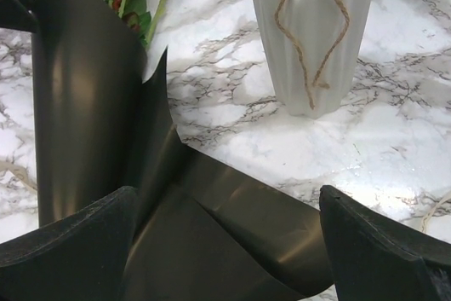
Distance from the fingertips to the wrapper at 154,172: 211mm.
To be in line with the vase at 314,20, the fingertips should slide 51mm right.
Looking through the camera, the vase at 314,20 is about 196mm away.
